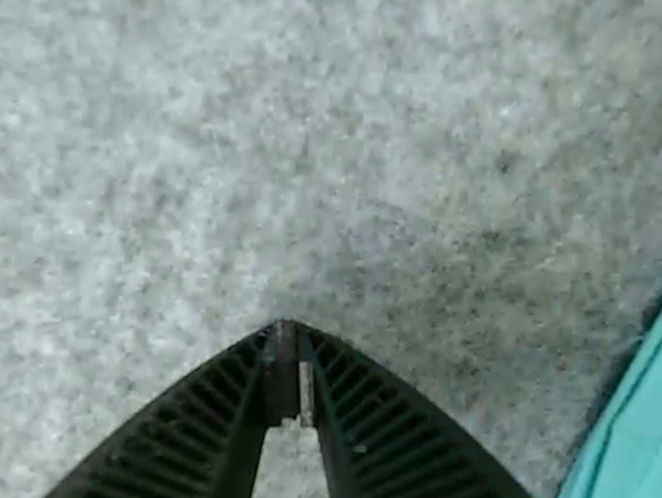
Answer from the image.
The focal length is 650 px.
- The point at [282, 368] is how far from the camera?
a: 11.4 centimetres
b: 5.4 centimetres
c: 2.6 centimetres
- a
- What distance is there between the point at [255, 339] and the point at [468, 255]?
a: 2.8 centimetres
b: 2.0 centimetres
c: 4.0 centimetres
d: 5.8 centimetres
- c
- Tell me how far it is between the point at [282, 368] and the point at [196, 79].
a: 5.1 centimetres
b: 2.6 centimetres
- a
